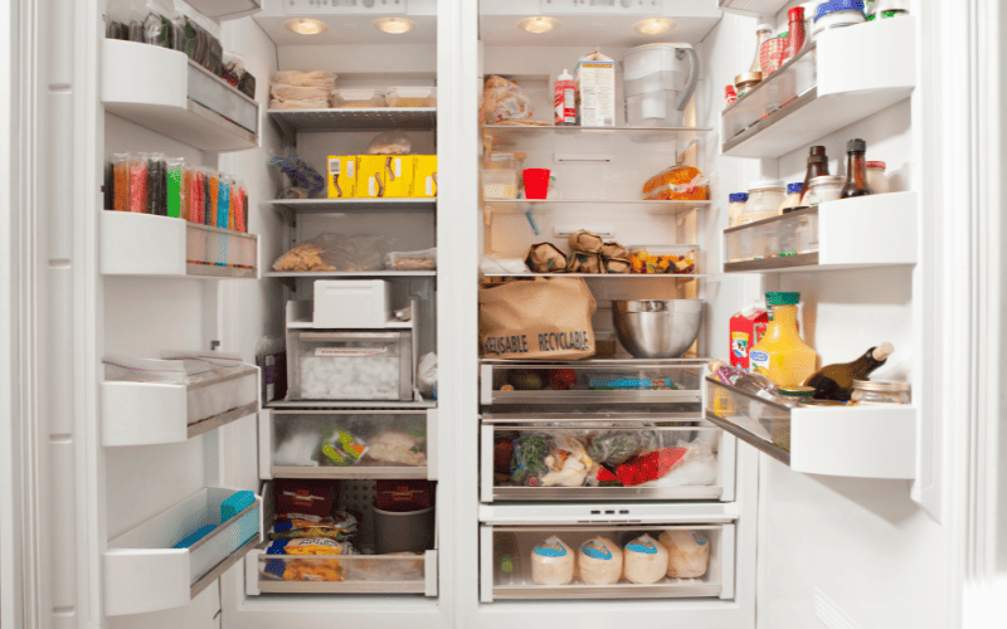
- how long the stainless steel mixing bowl is, in centimetres? Use a full sentence.
- The true length of the stainless steel mixing bowl, not its pixel size, is 26 centimetres.
- please estimate depth for the brown paper bag at (536, 320)
Answer in centimetres. Use a full sentence.
- The brown paper bag at (536, 320) is at a depth of 226 centimetres.
- Can the hand, opened 78 centimetres, get around the brown paper bag at (536, 320)? (Y/N)
- Y
- Give an estimate of the distance between the white plastic container at (351, 303) and the brown paper bag at (536, 320). Answer in centimetres. Use a full sentence.
- The Euclidean distance from the white plastic container at (351, 303) to the brown paper bag at (536, 320) measures 57 centimetres.
